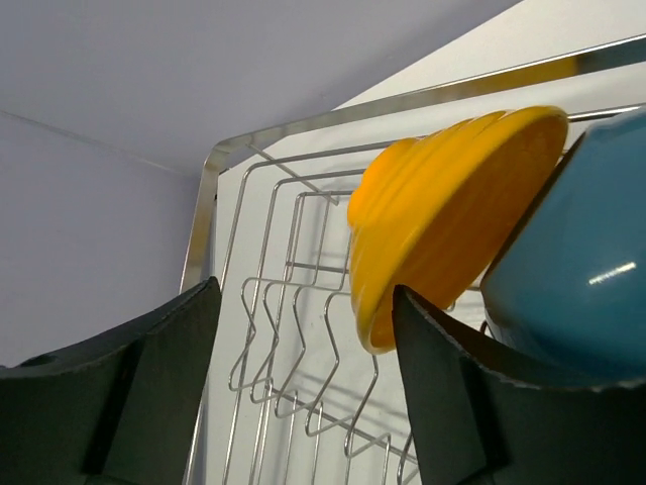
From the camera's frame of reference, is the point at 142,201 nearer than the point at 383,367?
No

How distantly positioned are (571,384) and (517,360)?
19mm

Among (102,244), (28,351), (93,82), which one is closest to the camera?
(93,82)

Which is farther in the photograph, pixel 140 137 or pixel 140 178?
pixel 140 178

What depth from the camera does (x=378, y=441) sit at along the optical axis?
0.920 ft

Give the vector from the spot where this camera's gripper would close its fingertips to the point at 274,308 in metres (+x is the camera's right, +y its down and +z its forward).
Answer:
(-0.041, 0.045, 0.242)

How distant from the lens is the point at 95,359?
7.6 cm

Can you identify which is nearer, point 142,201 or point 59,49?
point 59,49

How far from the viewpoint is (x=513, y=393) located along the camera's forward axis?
0.185ft

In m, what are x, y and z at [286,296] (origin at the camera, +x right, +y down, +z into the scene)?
(-0.034, 0.050, 0.383)

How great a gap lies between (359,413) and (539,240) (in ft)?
0.722

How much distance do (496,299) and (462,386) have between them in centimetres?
6.6

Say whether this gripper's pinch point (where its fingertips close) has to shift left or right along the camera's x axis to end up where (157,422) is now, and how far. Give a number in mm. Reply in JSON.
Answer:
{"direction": "left", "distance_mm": 35}

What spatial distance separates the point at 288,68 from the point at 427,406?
320 millimetres

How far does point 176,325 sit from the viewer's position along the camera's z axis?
108 mm

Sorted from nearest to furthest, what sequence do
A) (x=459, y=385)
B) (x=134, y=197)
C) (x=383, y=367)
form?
1. (x=459, y=385)
2. (x=383, y=367)
3. (x=134, y=197)

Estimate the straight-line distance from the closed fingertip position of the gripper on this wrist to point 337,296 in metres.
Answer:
0.191

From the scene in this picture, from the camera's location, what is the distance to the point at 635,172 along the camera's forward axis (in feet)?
0.336

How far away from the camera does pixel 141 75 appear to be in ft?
1.147

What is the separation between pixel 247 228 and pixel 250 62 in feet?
0.591

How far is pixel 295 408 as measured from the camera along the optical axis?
1.140 ft

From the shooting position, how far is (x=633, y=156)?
0.105 metres

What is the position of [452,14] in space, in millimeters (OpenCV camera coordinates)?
(98, -172, 292)

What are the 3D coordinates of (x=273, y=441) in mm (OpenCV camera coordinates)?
(-45, 181, 364)

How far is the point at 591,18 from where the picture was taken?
233 mm

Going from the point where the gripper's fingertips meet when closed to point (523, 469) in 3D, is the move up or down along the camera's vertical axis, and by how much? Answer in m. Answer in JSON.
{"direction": "down", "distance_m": 0.017}

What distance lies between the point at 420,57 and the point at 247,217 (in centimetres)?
24.5
